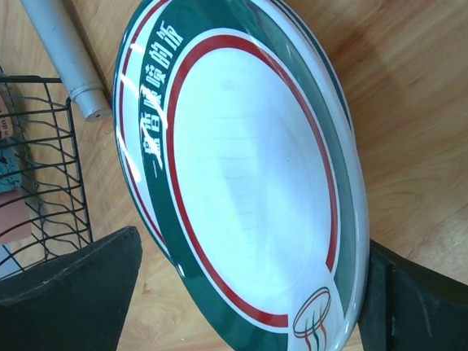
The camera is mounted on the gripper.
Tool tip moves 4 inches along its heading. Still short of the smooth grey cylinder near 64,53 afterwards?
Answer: Yep.
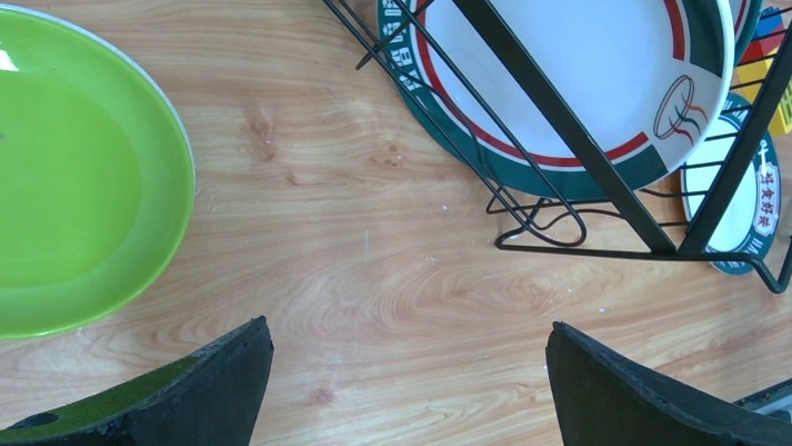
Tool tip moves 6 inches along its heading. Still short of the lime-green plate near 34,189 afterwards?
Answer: Nope.
